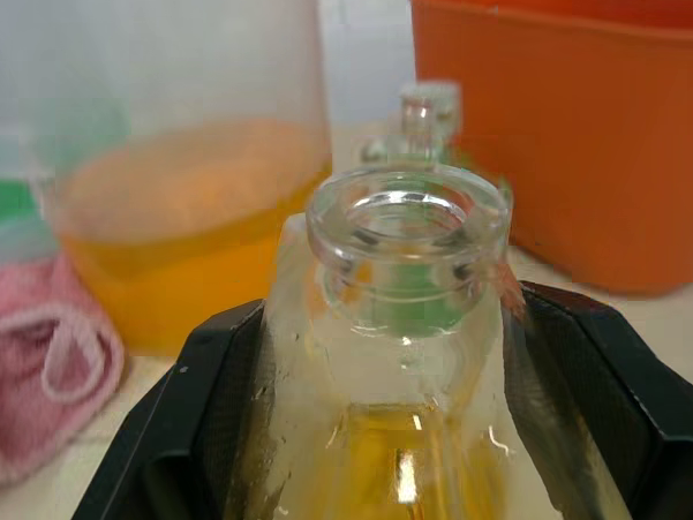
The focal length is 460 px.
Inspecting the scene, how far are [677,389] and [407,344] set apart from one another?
40 millimetres

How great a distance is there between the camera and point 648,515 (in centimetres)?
6.0

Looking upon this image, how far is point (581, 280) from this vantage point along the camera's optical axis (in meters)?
0.274

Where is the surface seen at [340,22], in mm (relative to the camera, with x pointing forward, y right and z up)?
(596, -7, 312)

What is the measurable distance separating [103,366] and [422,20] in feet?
0.908

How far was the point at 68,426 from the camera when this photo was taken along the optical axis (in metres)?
0.222

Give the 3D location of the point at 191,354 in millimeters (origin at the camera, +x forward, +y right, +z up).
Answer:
(71, -24, -15)

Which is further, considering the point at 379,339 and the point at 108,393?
the point at 108,393

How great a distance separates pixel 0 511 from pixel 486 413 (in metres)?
0.234

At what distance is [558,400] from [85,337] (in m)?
0.233

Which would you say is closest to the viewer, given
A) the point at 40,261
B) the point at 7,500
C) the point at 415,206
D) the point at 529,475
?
the point at 529,475

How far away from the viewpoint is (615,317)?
0.237ft

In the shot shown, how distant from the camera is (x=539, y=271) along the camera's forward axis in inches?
11.47

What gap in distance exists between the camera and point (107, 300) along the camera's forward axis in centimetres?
23.8

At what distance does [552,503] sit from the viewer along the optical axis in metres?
0.065

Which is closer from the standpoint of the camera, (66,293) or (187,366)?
(187,366)

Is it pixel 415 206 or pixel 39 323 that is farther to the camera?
pixel 39 323

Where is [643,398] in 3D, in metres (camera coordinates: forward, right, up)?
(0.059, 0.039, -0.018)

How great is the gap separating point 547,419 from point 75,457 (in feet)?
0.750

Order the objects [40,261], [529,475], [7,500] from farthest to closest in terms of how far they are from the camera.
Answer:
[40,261]
[7,500]
[529,475]

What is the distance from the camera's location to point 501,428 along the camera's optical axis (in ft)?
0.234

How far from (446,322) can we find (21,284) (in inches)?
10.82

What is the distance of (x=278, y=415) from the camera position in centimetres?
7.5
